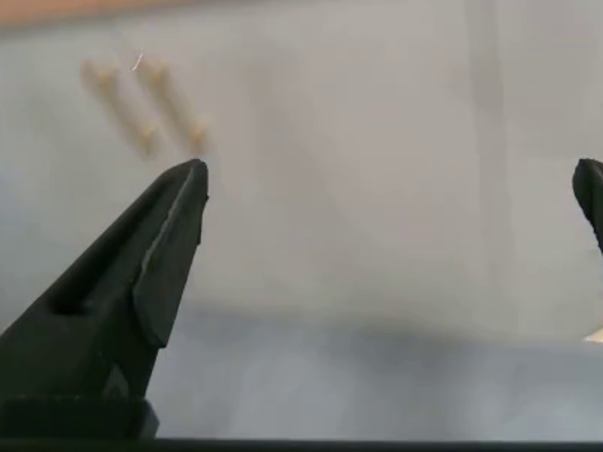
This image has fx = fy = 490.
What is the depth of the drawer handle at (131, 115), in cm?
58.4
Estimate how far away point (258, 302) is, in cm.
89.1
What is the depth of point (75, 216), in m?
0.849
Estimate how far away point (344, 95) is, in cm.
51.3
